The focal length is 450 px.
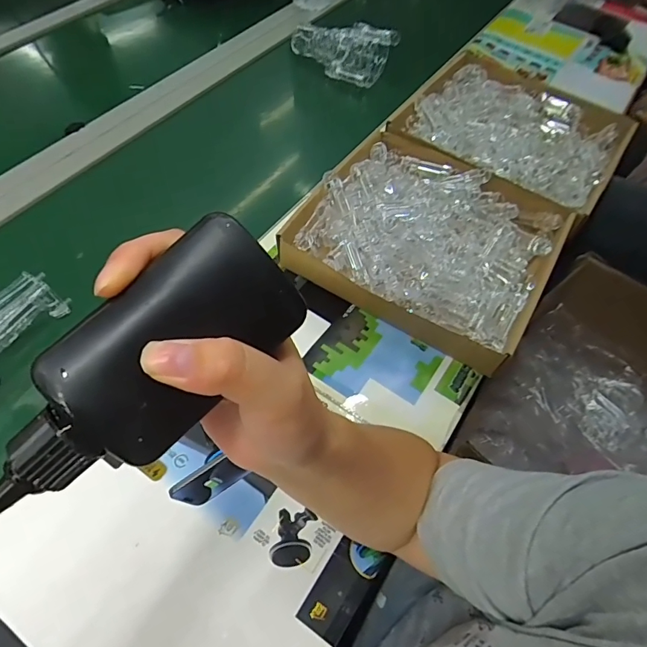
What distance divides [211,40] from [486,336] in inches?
40.09

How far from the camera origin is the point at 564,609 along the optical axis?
237 millimetres

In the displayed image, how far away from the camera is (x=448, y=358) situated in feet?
1.761

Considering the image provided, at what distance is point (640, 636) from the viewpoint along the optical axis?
19.9 centimetres

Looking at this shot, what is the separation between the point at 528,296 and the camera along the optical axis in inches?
20.49

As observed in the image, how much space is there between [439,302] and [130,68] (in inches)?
43.15

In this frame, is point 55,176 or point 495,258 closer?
point 495,258

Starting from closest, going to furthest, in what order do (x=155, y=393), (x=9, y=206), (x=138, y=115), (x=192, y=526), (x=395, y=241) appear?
1. (x=155, y=393)
2. (x=192, y=526)
3. (x=395, y=241)
4. (x=9, y=206)
5. (x=138, y=115)

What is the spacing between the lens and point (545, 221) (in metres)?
0.625

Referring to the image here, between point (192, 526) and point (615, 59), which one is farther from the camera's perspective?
point (615, 59)

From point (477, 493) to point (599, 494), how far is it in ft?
0.258

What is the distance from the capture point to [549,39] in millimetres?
1056

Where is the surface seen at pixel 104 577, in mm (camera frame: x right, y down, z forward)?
(-193, 224, 400)

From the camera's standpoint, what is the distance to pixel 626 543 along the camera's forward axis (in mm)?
220

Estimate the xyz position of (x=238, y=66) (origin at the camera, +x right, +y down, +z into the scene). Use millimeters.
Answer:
(-162, -491, 868)

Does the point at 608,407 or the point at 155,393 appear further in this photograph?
the point at 608,407

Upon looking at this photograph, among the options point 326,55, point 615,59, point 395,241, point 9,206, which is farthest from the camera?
point 615,59

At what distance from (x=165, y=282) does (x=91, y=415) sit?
0.052 metres

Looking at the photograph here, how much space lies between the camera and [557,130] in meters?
0.809

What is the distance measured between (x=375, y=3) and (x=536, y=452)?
3.537 ft

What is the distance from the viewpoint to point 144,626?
381 millimetres

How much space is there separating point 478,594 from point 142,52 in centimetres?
131.4

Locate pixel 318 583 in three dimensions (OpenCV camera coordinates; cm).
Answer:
(-0.4, 23.1, 40.3)
